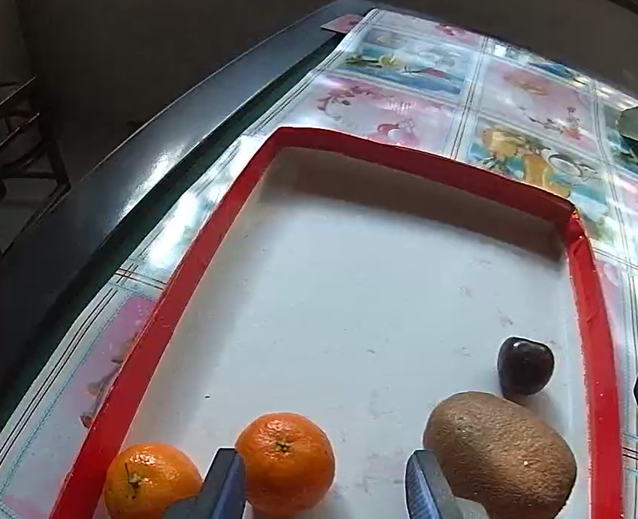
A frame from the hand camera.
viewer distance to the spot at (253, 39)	135.0 cm
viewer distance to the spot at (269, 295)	22.9 cm
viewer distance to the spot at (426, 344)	21.5 cm
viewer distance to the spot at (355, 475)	16.7 cm
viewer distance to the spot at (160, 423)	17.4 cm
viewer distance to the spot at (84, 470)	13.8 cm
